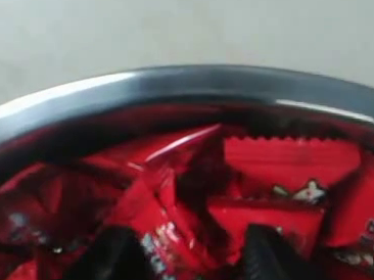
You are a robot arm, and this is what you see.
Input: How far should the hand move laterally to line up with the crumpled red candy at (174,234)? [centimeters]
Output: 0.3 cm to the left
